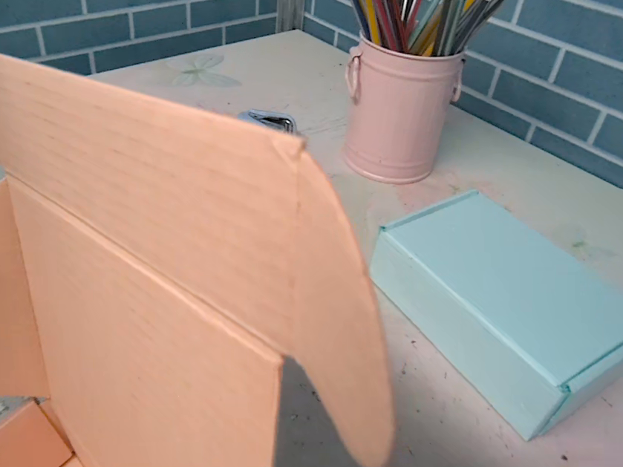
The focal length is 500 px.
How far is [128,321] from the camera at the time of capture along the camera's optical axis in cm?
13.6

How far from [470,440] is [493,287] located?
0.091 metres

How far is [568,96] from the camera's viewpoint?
1.913 feet

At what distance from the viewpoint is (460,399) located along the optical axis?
0.321 m

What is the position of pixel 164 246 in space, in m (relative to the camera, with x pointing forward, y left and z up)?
(0.113, 0.034, -0.003)

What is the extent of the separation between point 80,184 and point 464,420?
0.262 m

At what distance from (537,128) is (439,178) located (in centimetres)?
18.2

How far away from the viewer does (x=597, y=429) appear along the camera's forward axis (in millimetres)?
320

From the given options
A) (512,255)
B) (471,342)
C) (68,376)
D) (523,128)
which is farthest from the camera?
(523,128)

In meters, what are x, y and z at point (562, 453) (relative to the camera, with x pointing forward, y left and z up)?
(0.304, -0.141, -0.118)

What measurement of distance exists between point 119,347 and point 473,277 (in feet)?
0.838

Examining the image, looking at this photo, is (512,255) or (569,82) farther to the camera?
(569,82)

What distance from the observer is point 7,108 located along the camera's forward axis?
151 millimetres

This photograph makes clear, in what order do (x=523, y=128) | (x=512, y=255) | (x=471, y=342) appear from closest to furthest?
1. (x=471, y=342)
2. (x=512, y=255)
3. (x=523, y=128)

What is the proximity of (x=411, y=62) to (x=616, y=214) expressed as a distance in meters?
0.240

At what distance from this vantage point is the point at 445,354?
344 mm

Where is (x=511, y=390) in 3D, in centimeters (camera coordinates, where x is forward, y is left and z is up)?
(30.8, -11.4, -8.7)

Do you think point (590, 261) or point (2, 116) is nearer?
point (2, 116)

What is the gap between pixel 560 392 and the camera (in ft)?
0.935

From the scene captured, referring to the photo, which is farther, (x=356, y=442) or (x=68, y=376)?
(x=68, y=376)

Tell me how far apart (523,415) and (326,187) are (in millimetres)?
279

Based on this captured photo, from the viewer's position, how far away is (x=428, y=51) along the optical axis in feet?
1.570

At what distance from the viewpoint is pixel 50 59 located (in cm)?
64.5
